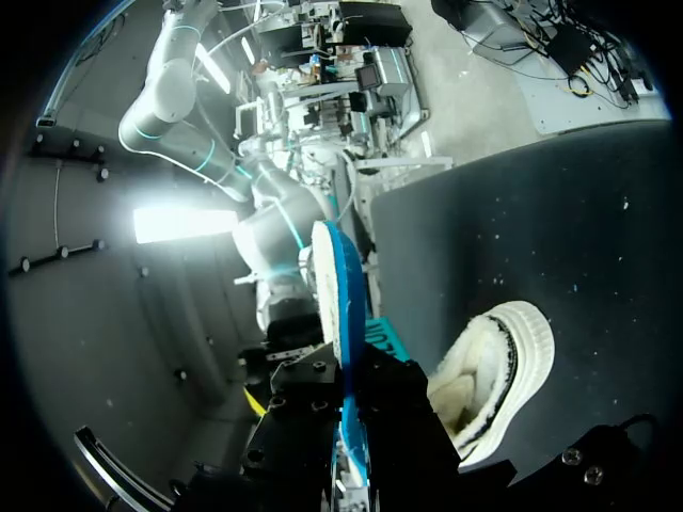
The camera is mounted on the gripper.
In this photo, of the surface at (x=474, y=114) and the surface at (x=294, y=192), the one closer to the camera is the surface at (x=294, y=192).
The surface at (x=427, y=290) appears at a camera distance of 358mm.
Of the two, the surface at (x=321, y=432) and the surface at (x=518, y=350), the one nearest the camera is the surface at (x=321, y=432).
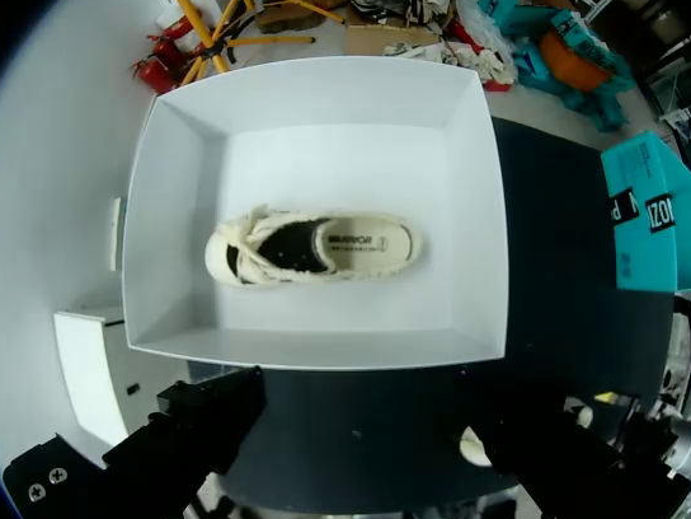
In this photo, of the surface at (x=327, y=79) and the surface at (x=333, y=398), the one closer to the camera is the surface at (x=327, y=79).
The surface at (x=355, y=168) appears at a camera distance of 353mm.
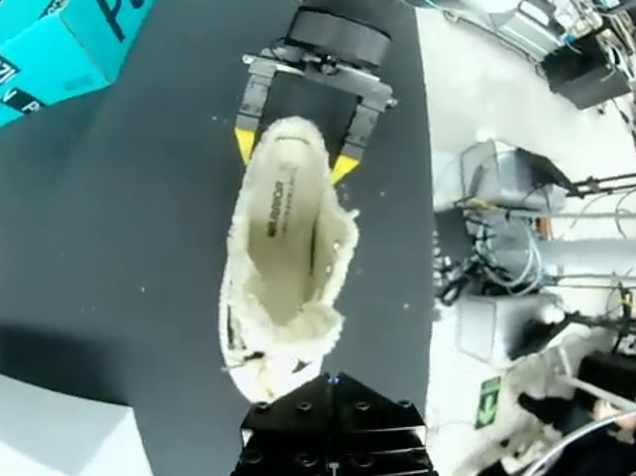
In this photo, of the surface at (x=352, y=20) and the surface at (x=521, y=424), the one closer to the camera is the surface at (x=352, y=20).
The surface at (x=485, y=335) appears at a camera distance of 868mm.
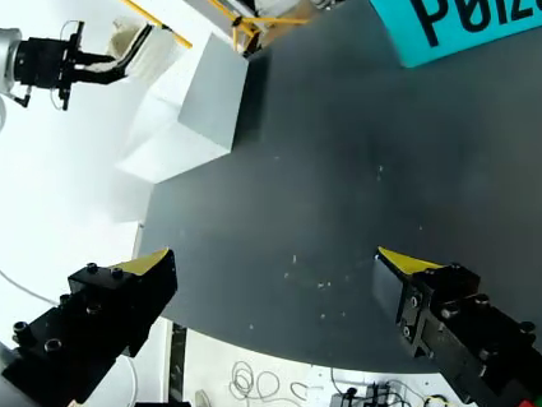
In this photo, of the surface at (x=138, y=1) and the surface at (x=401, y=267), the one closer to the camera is the surface at (x=401, y=267).
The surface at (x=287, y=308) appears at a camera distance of 354mm.
